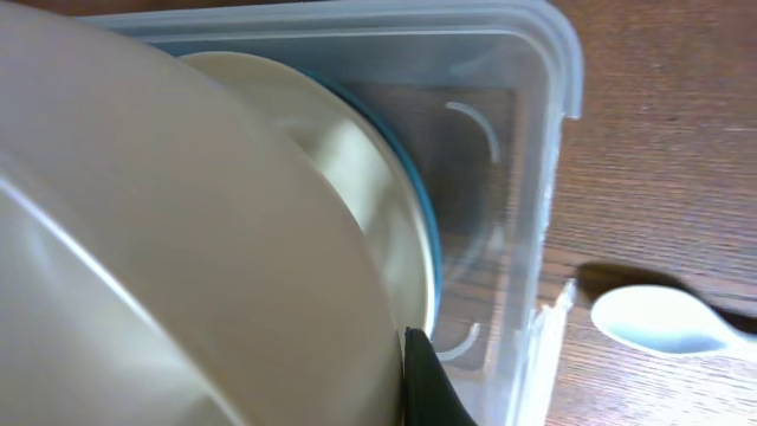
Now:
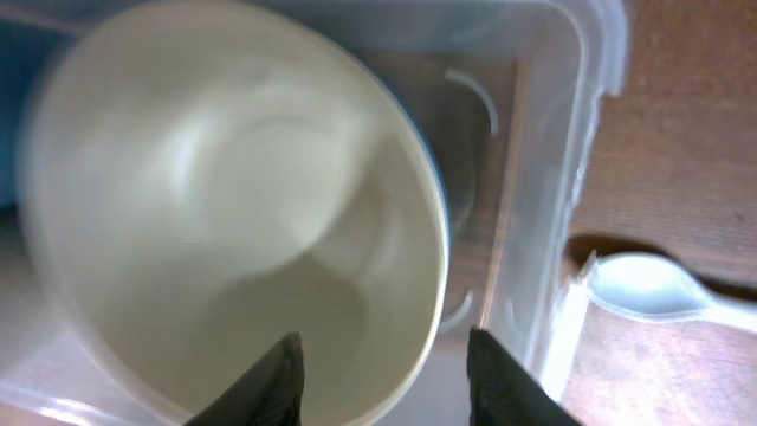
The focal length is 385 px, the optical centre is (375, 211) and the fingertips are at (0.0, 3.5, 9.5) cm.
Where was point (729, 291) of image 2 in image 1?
[753, 327]
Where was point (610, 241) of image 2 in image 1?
[622, 272]
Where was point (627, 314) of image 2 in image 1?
[644, 349]
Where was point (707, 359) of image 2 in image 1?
[737, 399]
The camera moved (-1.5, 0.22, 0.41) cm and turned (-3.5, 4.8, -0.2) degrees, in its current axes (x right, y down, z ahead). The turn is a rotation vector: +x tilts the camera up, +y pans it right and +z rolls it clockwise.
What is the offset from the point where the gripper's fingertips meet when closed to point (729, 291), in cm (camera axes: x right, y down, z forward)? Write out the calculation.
Match in image 1: (753, 327)
Lens distortion: small
Corrected for the turn = (753, 327) rotated by (3.5, -4.8, 0.2) degrees = (689, 296)
Disparity in x = 689 − 729 = -40 px
Pixels from centre = 689 − 375 = 314 px
Depth = (focal length × move right − pixels from centre × move ahead) / disparity = (385 × (-1.5) − 314 × 0.41) / (-40) = (-577.5 − 128.74) / (-40) = -706.24 / (-40) = 17.7 cm
Right of the camera ≈ 16.5 cm
Down from the camera ≈ 3.7 cm
Offset = (right, down, depth) − fingertips = (16.5, 3.7, 17.7) − (0.0, 3.5, 9.5) = (16.5, 0.2, 8.2) cm
Would the fingertips close on that exact spot? no
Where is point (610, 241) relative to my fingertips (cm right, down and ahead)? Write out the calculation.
Match in image 1: (622, 272)
Lens distortion: small
Corrected for the turn = (622, 272) rotated by (3.5, -4.8, 0.2) degrees = (577, 247)
Disparity in x = 577 − 610 = -33 px
Pixels from centre = 577 − 375 = 202 px
Depth = (focal length × move right − pixels from centre × move ahead) / disparity = (385 × (-1.5) − 202 × 0.41) / (-33) = (-577.5 − 82.82) / (-33) = -660.32 / (-33) = 20.0 cm
Right of the camera ≈ 12.4 cm
Down from the camera ≈ 1.6 cm
Offset = (right, down, depth) − fingertips = (12.4, 1.6, 20.0) − (0.0, 3.5, 9.5) = (12.4, -1.9, 10.5) cm
Would the fingertips close on that exact spot? no
